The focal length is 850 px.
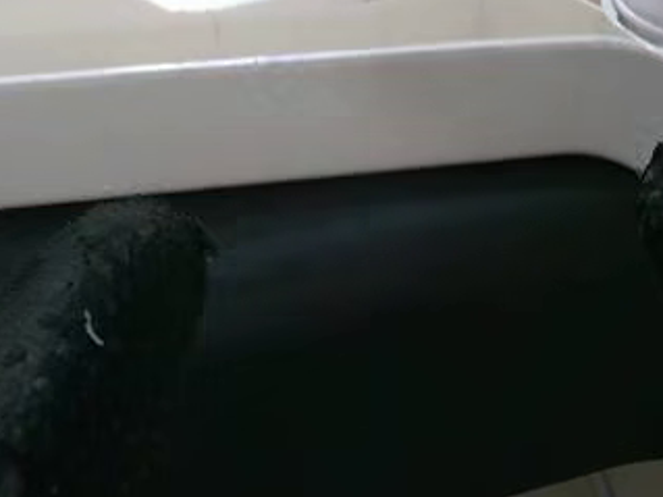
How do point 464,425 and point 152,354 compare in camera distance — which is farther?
point 464,425

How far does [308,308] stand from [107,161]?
54 mm

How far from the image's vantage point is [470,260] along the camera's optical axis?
194mm

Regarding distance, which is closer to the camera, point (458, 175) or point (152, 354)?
point (152, 354)

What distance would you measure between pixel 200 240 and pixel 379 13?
123mm

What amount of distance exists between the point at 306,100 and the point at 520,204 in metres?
0.056

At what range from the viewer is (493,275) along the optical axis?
0.196m

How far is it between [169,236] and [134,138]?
88 mm

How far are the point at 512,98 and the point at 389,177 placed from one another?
3.6cm

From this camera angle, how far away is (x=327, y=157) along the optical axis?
191 mm

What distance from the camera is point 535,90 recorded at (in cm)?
18.1

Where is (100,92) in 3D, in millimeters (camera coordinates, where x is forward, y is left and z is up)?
(165, 45, 31)

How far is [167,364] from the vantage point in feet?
0.290

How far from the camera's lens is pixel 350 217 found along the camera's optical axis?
0.195 m

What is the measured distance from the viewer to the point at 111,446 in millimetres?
74

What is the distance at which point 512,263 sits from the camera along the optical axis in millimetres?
196

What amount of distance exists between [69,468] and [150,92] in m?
0.110

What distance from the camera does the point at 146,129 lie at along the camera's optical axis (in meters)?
0.172

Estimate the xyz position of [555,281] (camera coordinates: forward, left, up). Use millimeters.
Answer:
(201, -54, -8)

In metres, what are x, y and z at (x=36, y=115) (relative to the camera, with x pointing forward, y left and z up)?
(0.173, 0.060, 0.027)
